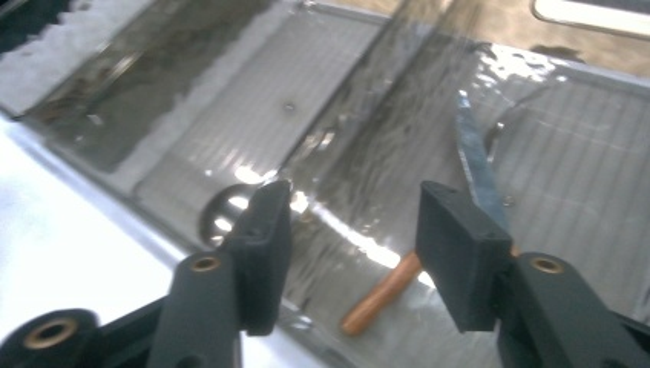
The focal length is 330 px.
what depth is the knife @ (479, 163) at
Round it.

22 centimeters

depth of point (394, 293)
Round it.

19 centimeters

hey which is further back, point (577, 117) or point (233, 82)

point (233, 82)

